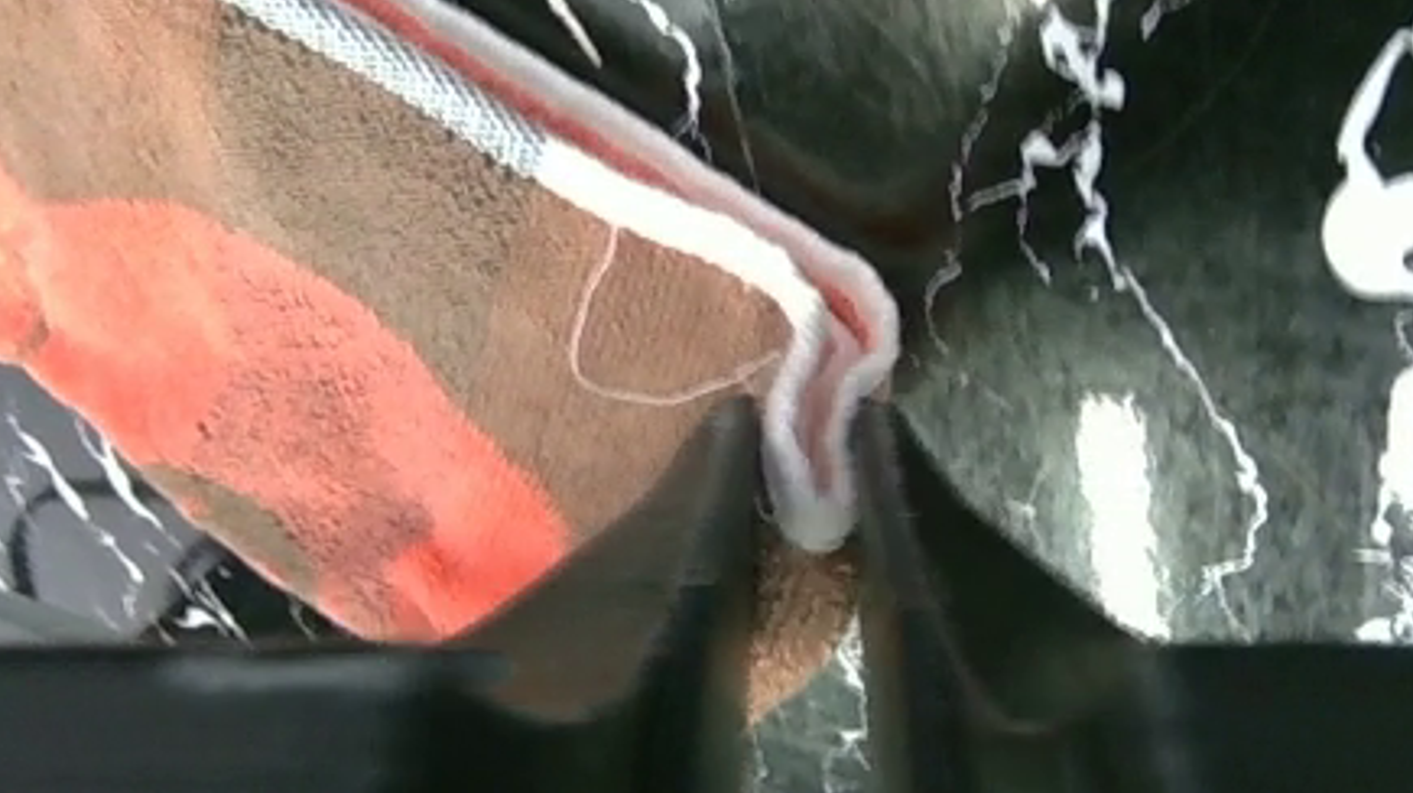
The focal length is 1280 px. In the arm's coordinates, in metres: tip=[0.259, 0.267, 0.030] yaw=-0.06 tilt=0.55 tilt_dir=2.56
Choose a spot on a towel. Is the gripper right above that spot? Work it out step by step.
Towel: at (397, 300)
Going straight down, the gripper lands at: (803, 430)
Gap right in the picture ≈ -0.068 m
Gap up in the picture ≈ -0.007 m (measured in the arm's xy plane; from this camera angle, the point appears above the landing spot)
Picture right, in the arm's axes = (cos(yaw), sin(yaw)) = (cos(-0.06), sin(-0.06)) = (0.998, -0.060)
Picture up, in the arm's axes = (-sin(yaw), cos(yaw)) = (0.060, 0.998)
Move = gap right × picture right + gap up × picture up = -0.068 × (0.998, -0.060) + (-0.007) × (0.060, 0.998) = (-0.068, -0.003) m
Goal = tip + move = (0.259, 0.267) + (-0.068, -0.003) = (0.191, 0.264) m
Length of the move = √((-0.068)² + (-0.003)²) = 0.068 m
Lined up (within 0.02 m)? 0.068 ≥ 0.02, so no
